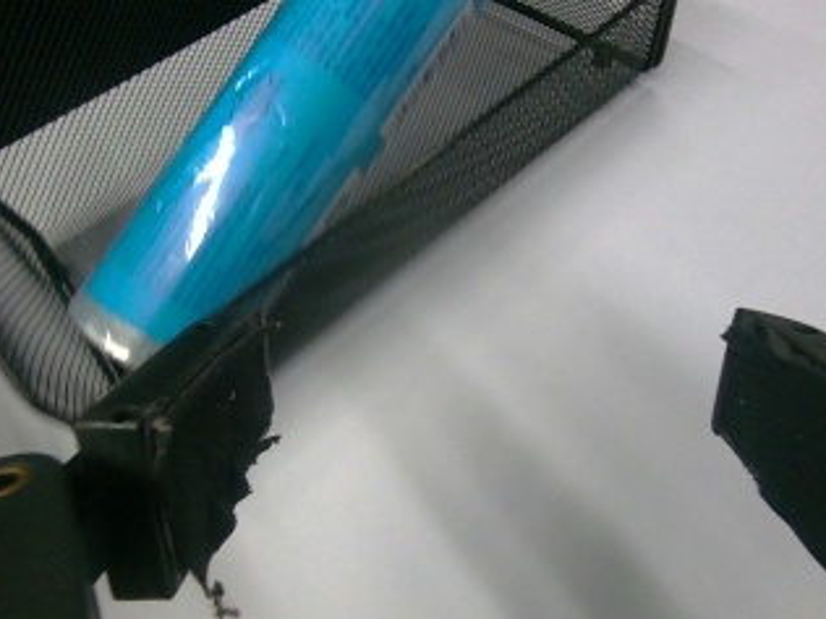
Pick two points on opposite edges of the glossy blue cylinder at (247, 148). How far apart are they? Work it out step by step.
Real size: about 5.1 cm
Endpoints: (201, 116), (327, 205)
Size in the image = sqrt((327 - 201)^2 + (205 - 116)^2) = 154 px
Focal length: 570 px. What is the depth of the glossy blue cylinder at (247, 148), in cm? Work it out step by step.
Distance from the camera = focal length * real size / size in the image = 570 * 5.1 / 154 = 18.9 cm
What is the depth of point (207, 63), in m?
0.357
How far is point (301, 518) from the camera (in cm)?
21.2
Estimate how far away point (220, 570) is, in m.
0.206
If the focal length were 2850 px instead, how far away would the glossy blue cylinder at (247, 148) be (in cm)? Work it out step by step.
Distance from the camera = focal length * real size / size in the image = 2850 * 5.1 / 154 = 94.4 cm
